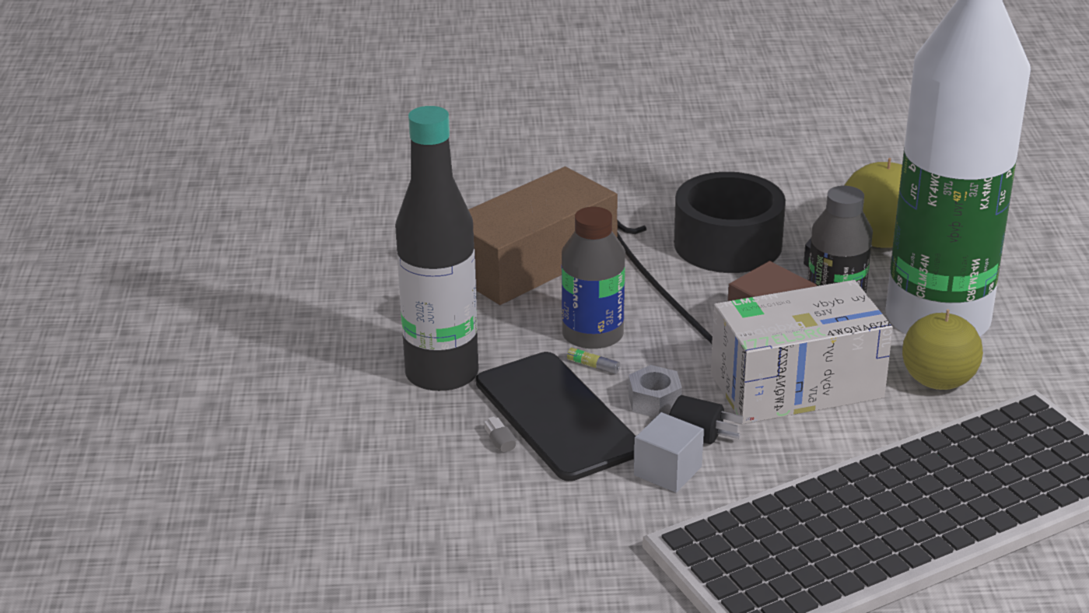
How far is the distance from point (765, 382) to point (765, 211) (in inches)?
11.08

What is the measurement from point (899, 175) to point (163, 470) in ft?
2.23

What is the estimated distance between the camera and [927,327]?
1.38 m

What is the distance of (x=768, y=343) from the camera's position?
133.6 cm

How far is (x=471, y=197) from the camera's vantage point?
5.458ft

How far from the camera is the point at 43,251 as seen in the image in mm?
1591

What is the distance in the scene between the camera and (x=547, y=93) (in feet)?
6.05

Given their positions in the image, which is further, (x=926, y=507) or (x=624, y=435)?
(x=624, y=435)

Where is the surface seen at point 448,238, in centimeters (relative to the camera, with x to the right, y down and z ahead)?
(-7.3, -5.1, 133.2)

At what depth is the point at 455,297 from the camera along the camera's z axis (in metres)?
1.36

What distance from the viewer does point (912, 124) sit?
1.38 metres

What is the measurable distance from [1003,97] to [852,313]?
0.654 ft

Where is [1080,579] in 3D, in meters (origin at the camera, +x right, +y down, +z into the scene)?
(0.370, 0.188, 1.214)

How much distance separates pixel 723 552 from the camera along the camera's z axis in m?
1.22

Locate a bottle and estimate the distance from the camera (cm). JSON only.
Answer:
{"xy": [841, 239], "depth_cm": 144.0}

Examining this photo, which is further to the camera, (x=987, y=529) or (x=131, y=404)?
(x=131, y=404)

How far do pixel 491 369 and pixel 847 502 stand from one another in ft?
1.04

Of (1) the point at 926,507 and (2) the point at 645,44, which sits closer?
(1) the point at 926,507
